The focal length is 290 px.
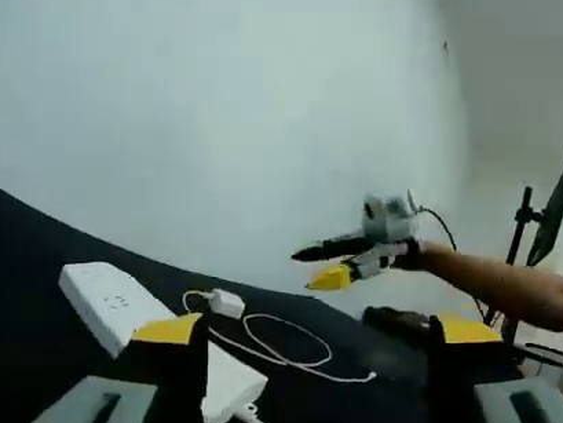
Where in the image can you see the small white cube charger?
[227,303]

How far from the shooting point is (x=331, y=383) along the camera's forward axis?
12.76 inches

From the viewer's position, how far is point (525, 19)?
3.030 ft

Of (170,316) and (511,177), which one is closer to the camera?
(170,316)

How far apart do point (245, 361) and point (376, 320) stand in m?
1.19

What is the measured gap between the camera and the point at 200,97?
1.653 ft

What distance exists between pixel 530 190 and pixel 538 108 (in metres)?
1.01

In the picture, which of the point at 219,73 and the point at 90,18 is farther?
the point at 219,73

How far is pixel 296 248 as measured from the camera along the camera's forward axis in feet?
2.68

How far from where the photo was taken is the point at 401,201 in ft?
1.23

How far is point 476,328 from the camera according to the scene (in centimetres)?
7.8

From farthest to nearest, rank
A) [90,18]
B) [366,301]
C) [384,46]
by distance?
1. [366,301]
2. [384,46]
3. [90,18]

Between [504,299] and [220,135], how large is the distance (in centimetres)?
57.2

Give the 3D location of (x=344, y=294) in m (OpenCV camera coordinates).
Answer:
(0.251, 0.339, 1.135)

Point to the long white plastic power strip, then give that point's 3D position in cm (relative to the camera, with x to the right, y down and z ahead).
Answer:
(116, 306), at (-14.2, 8.2, 21.0)

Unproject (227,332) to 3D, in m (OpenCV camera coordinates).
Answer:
(-0.074, 0.162, 0.364)

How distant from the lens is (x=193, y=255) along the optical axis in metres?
0.59

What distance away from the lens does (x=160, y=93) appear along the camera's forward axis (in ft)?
1.47

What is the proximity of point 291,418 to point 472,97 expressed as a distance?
215.3 cm
